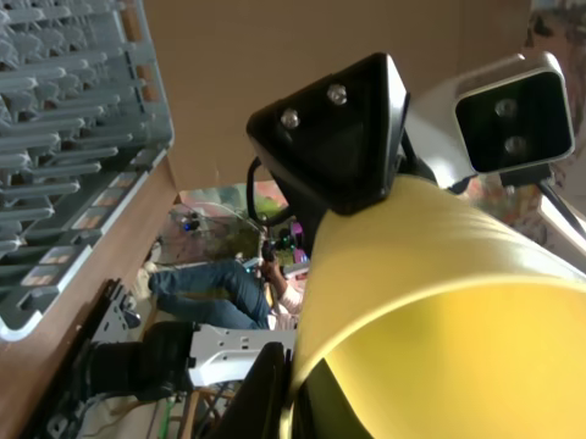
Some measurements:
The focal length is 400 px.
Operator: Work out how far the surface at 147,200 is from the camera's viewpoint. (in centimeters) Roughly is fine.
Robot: 79 cm
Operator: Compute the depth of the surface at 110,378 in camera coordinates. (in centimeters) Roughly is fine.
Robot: 49 cm
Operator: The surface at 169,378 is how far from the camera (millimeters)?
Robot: 474 mm
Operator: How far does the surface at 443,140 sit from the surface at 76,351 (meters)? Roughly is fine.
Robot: 0.53 m
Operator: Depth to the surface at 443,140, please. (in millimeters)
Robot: 189 mm
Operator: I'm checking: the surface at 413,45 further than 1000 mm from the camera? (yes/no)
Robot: No
